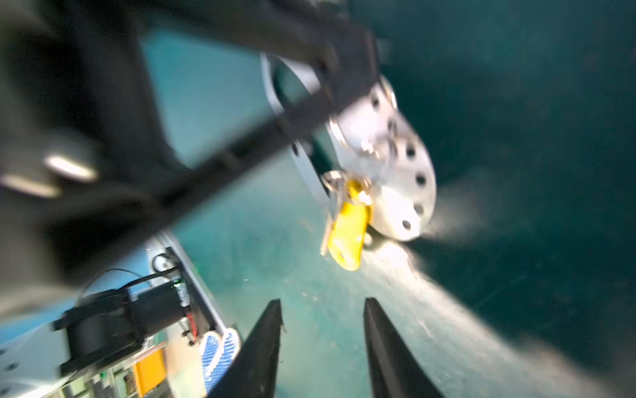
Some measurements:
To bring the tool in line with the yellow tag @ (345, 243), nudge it right.
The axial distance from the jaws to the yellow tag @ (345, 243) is 2.2 centimetres.
